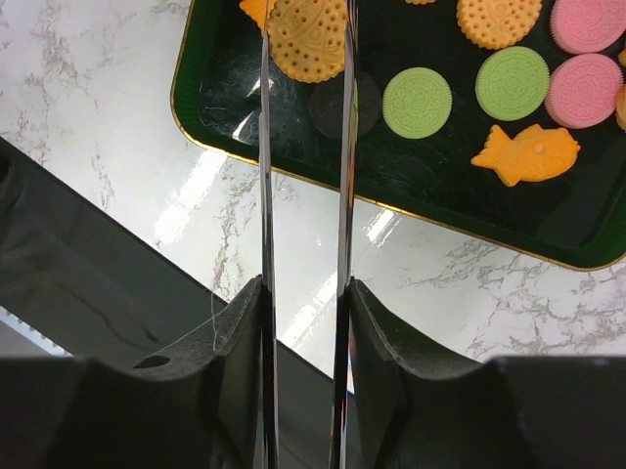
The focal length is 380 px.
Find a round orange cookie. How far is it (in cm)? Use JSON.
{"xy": [492, 23], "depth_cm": 23.0}
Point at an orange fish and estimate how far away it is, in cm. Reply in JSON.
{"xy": [540, 153], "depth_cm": 23.8}
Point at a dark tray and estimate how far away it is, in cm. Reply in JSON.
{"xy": [565, 220], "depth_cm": 26.2}
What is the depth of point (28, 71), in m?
0.270
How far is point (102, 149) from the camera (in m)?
0.278
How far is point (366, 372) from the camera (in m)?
0.082
